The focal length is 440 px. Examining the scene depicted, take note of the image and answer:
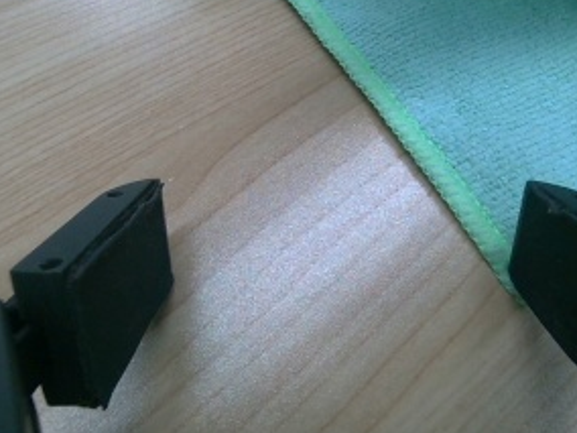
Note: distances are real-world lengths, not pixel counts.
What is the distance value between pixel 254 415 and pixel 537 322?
0.066 metres

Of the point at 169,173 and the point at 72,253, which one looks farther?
the point at 169,173

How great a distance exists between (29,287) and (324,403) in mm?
59

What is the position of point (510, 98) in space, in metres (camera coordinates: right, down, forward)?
(0.059, -0.031, 0.113)

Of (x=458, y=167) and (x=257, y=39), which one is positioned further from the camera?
(x=257, y=39)

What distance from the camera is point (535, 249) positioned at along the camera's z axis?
0.084 metres

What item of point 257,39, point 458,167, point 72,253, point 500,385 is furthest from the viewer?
point 257,39

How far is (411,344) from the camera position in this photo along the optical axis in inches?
3.77

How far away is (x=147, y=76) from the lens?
0.128m

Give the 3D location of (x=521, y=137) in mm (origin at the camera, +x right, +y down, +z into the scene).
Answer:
(59, -20, 107)

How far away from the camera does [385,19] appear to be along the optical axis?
13.3 centimetres

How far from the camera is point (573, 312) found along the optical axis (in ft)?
0.244

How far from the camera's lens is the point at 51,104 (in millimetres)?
125

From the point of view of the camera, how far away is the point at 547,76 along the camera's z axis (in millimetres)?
116

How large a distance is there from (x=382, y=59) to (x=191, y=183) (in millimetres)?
66

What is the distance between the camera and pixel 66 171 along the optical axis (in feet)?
0.379

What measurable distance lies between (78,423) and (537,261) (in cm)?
9.7

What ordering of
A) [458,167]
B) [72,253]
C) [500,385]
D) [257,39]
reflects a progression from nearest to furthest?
1. [72,253]
2. [500,385]
3. [458,167]
4. [257,39]

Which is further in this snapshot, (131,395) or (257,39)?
(257,39)

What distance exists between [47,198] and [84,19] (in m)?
0.062

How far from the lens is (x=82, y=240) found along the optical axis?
0.230 feet

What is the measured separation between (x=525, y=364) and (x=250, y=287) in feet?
0.206

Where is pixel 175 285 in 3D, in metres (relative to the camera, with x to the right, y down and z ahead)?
(-0.026, 0.016, 0.102)
